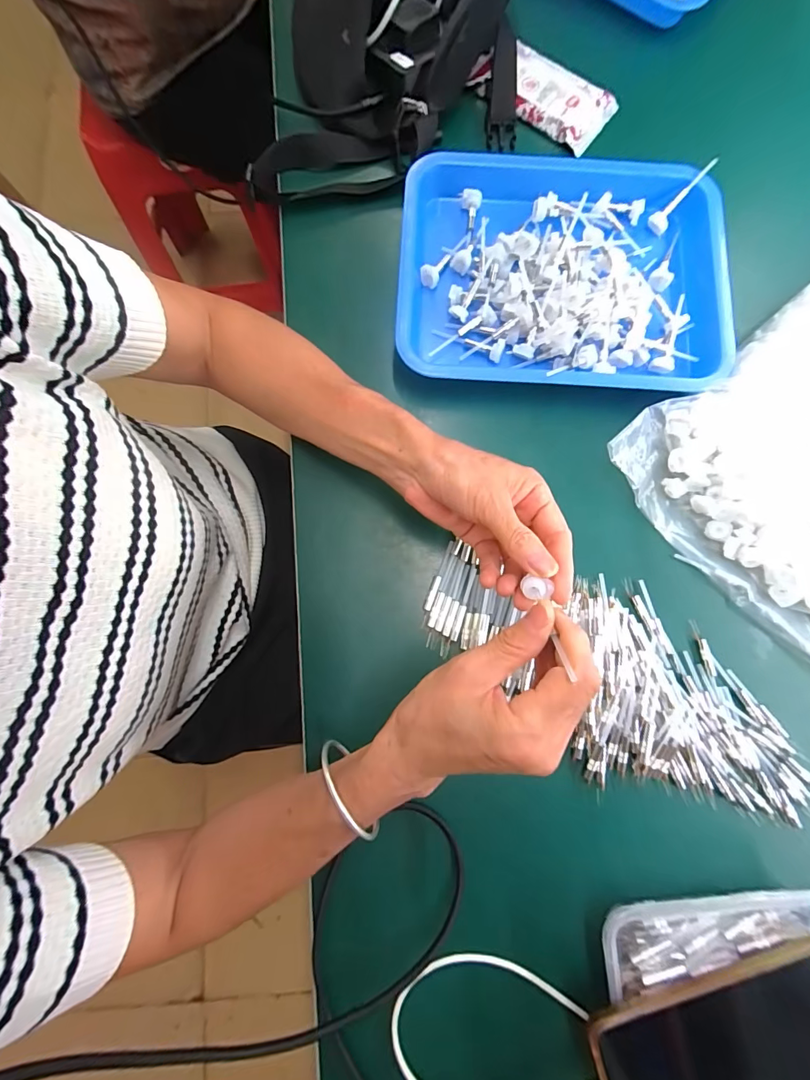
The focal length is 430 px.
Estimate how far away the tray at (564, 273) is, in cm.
37.7
